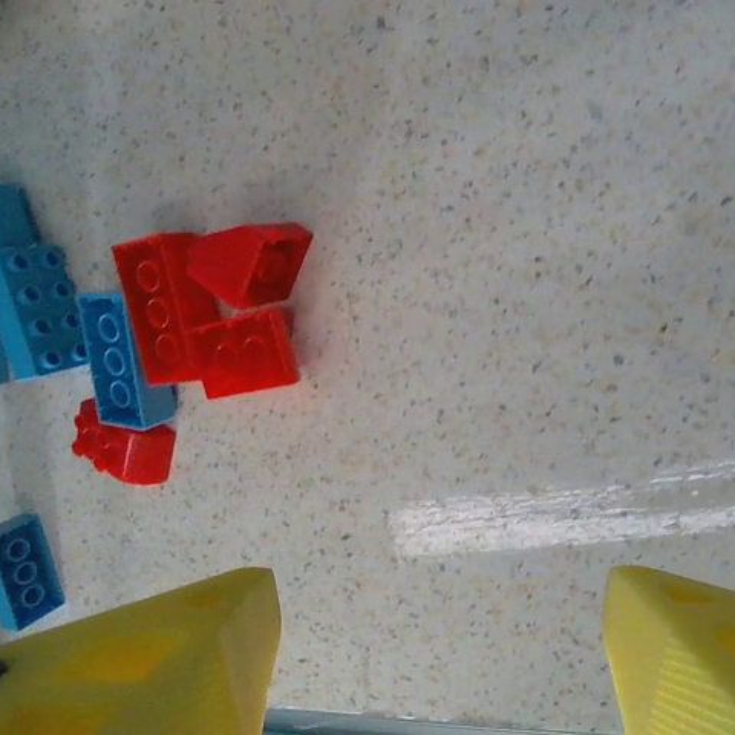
After rotating the image 180 degrees, would the red lego at 250,264 be shown higher than the blue brick at 11,550?
no
When the blue brick at 11,550 and the red lego at 250,264 are slid together sideways, which edge of the blue brick at 11,550 makes contact, left or right?
right
If a vertical crop line were drawn between the blue brick at 11,550 and the red lego at 250,264, which side, left or right, should you keep to retain the blue brick at 11,550?
left
